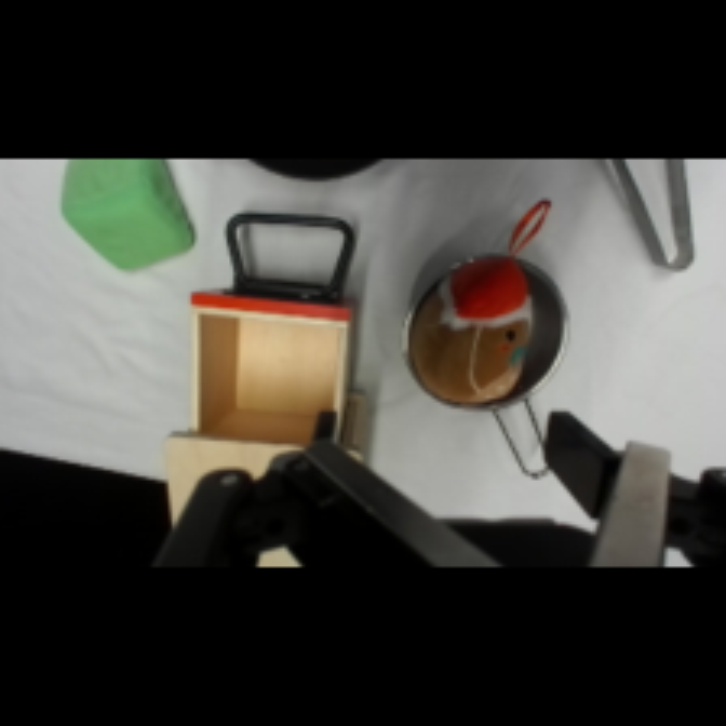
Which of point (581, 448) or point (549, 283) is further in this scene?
point (549, 283)

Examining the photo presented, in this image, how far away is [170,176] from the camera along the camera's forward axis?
328 millimetres

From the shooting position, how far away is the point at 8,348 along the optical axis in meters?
0.39

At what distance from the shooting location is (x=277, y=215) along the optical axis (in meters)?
0.31

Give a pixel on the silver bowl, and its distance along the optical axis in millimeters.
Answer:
(549,309), 319 millimeters

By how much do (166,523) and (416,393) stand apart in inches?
13.05

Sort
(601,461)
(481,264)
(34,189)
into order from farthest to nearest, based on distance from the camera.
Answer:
1. (34,189)
2. (481,264)
3. (601,461)

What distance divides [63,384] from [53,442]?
0.249 ft

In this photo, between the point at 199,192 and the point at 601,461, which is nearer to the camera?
the point at 601,461

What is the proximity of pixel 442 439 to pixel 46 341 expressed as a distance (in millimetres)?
409

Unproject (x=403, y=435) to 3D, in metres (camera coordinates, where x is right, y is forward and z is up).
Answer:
(0.041, 0.406, -0.071)

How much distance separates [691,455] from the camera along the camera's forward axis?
0.40 meters

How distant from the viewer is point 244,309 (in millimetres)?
284

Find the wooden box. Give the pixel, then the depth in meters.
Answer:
(267, 377), 0.384 meters

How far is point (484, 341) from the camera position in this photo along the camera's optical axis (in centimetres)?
27.6

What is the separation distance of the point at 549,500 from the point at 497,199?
1.033 ft

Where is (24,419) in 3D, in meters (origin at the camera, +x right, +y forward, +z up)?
(-0.366, 0.422, -0.056)

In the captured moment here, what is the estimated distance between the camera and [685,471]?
0.41 m

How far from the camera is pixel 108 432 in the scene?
423mm
